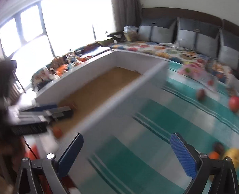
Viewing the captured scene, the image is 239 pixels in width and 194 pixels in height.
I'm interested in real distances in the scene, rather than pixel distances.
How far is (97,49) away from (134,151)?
122.6cm

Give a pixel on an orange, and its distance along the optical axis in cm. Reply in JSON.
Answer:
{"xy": [57, 132], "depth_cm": 27.7}

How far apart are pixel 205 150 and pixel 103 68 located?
0.54m

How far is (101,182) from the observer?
0.583 feet

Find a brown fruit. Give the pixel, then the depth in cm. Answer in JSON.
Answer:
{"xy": [201, 94], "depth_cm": 29.3}

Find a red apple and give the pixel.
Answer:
[235, 103]

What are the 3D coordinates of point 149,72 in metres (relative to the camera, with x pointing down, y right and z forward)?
(-0.072, 0.087, 0.296)

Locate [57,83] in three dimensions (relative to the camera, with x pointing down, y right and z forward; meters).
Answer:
(-0.061, -0.254, 0.375)

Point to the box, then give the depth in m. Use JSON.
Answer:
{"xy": [124, 95], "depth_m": 0.238}

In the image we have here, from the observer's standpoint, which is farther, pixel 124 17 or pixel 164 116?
pixel 124 17

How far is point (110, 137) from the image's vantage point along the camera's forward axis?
26.8 centimetres

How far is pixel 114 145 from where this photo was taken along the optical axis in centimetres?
24.9

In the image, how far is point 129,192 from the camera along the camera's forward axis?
0.501ft

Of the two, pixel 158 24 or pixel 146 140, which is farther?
pixel 158 24

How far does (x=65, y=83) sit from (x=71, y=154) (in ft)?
1.29

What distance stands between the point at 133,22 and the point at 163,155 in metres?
1.91

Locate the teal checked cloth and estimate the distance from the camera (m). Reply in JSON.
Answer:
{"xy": [141, 156], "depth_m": 0.215}

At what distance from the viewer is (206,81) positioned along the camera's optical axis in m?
0.34

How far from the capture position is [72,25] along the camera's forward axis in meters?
2.30

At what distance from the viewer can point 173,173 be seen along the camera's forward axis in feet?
0.54

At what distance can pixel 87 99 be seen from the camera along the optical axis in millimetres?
396

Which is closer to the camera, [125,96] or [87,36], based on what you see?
[125,96]
